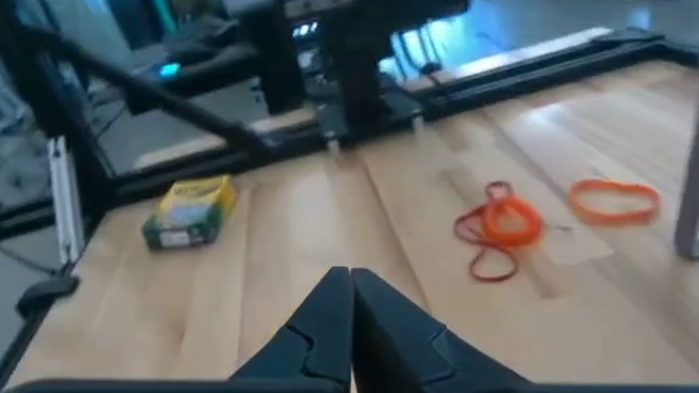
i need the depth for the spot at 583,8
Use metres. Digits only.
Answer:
3.974
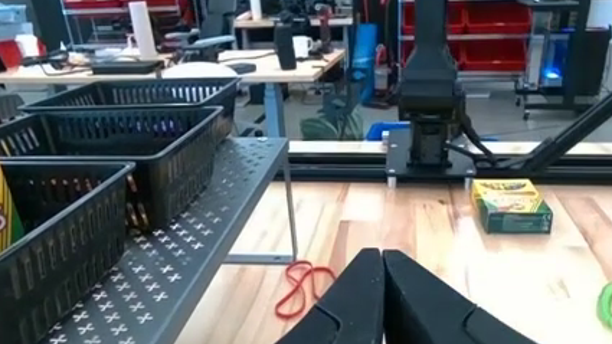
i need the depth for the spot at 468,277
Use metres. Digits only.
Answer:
0.446
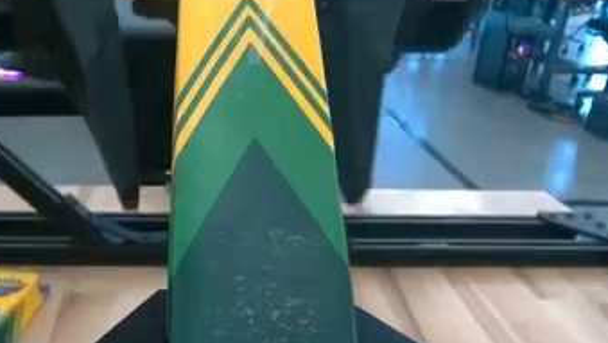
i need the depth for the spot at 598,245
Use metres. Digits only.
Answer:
0.622
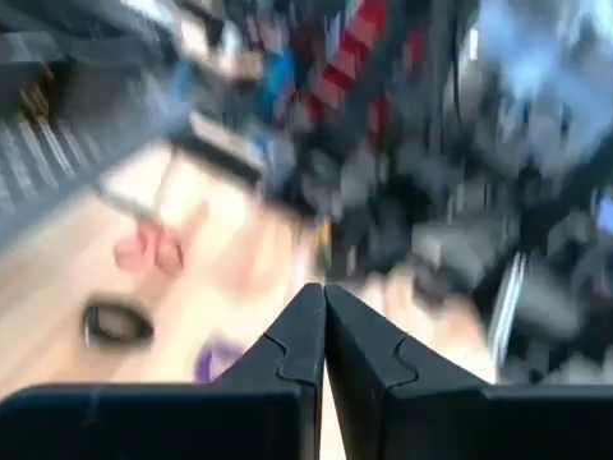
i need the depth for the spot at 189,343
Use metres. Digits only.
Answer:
0.340
